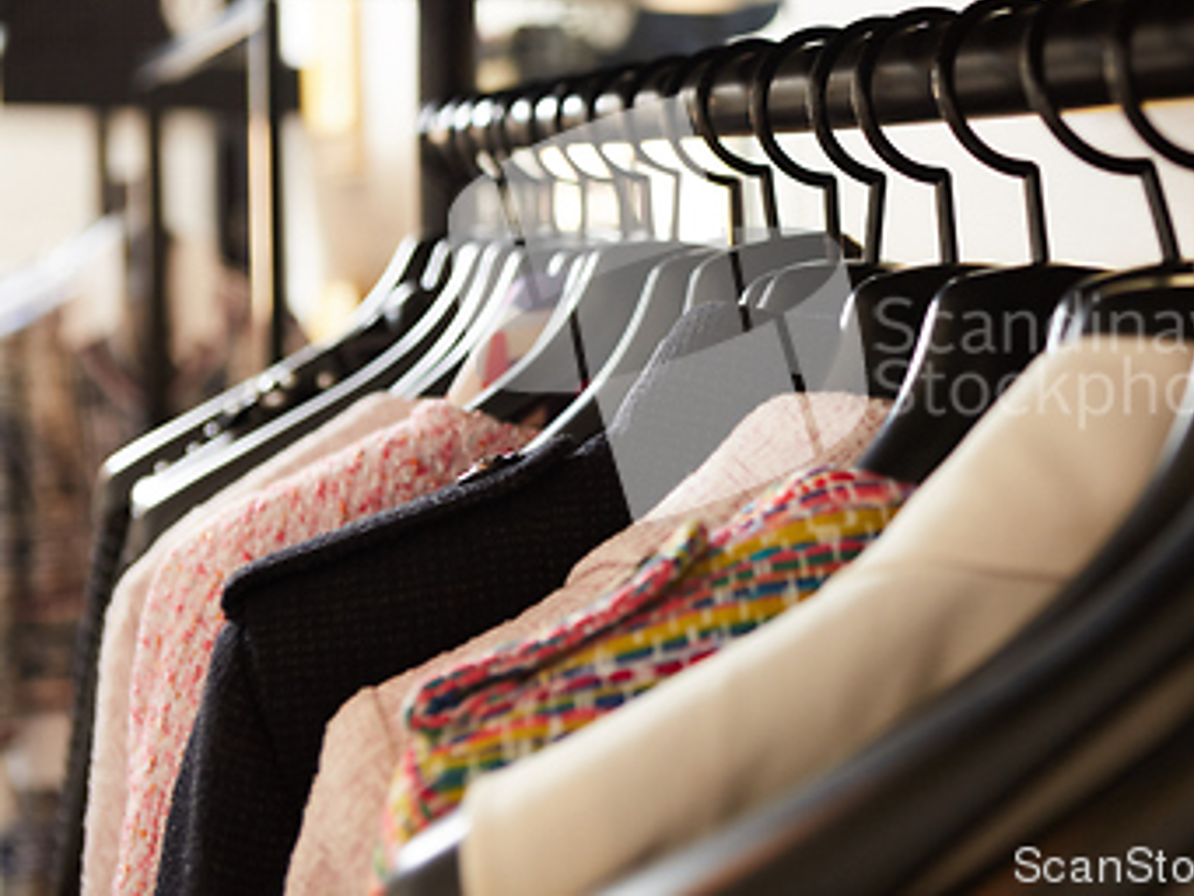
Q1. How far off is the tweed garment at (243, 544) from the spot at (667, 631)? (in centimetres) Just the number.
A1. 29.5

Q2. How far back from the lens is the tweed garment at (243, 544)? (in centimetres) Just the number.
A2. 90.3

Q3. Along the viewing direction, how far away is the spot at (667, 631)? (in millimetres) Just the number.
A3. 672

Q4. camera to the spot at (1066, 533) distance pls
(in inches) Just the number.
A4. 24.4

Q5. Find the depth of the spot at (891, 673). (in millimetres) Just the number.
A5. 602

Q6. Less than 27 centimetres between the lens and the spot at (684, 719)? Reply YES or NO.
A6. NO.

